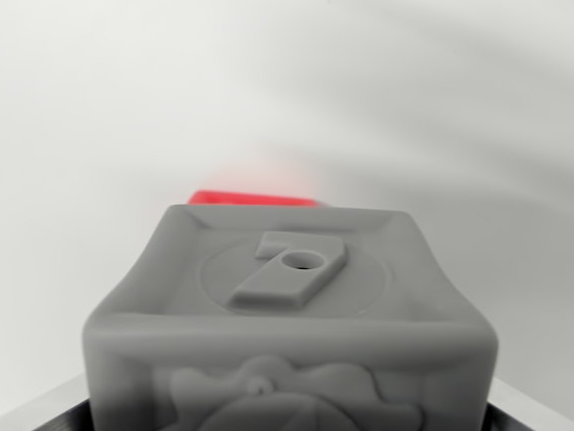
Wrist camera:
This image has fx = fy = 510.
[request] i need the depth for pixel <144, 52>
Answer in inches.
[reply] 8
[request] i need the depth for pixel <364, 379>
Answer in inches.
[reply] 3
[request] i need the depth for pixel <85, 87>
Answer in inches.
[reply] 9
[request] i need the depth for pixel <539, 70>
Answer in inches.
[reply] 8
[request] i need the depth for pixel <392, 173>
Answer in inches.
[reply] 9
[request] i need the depth for pixel <81, 134>
Answer in inches.
[reply] 9
[request] Where along the depth axis is pixel <72, 214>, counting from the camera, in inches?
[reply] 9
